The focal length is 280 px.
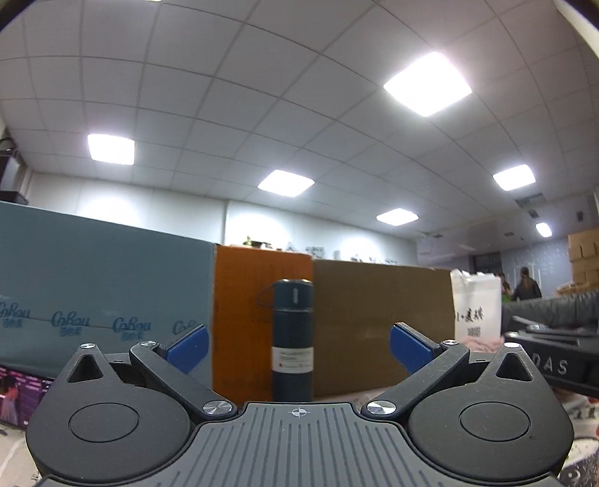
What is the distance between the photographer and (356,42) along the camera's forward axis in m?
1.48

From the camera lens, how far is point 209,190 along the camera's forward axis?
12.686 feet

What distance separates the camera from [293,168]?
3340 mm

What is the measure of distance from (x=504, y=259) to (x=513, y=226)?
1237 millimetres

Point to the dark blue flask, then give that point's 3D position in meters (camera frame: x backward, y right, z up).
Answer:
(292,339), at (-0.412, -0.013, -0.123)

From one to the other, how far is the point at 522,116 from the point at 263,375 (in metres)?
3.08

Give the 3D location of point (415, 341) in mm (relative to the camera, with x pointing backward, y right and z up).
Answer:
(-110, 49, -36)

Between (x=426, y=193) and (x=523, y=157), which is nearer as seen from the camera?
(x=523, y=157)

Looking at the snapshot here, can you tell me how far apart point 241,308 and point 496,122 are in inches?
116.45

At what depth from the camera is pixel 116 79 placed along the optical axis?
1.59 metres

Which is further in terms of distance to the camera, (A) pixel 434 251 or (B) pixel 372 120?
(A) pixel 434 251

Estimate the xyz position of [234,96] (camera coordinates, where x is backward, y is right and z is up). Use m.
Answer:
(-2.044, -0.569, 1.366)

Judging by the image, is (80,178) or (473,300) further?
(80,178)

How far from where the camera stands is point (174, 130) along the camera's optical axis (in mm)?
2434

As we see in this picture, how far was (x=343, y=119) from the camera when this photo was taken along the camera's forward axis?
2.39 m

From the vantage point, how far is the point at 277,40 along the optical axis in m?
1.49

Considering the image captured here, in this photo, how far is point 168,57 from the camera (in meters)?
1.51

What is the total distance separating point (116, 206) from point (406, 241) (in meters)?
5.71
